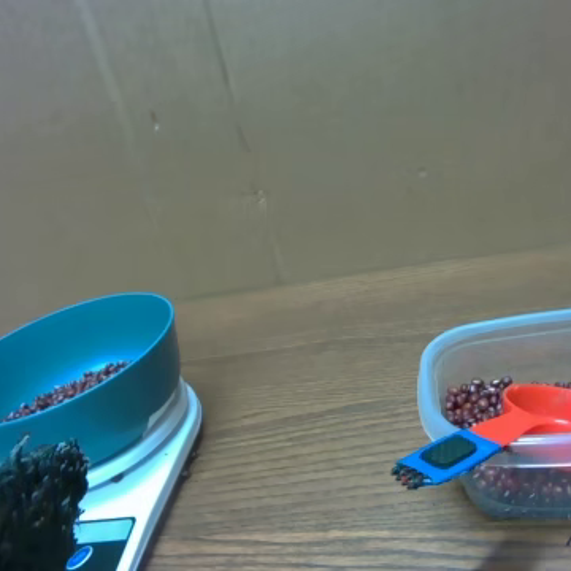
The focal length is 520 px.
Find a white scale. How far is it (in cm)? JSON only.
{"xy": [132, 482], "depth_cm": 34.7}
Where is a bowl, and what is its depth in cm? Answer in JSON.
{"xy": [114, 327], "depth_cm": 44.5}
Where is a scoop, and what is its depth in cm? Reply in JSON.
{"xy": [544, 410], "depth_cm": 28.1}
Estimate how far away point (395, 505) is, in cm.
31.6
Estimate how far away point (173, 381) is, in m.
0.377
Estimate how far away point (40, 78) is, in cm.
58.6
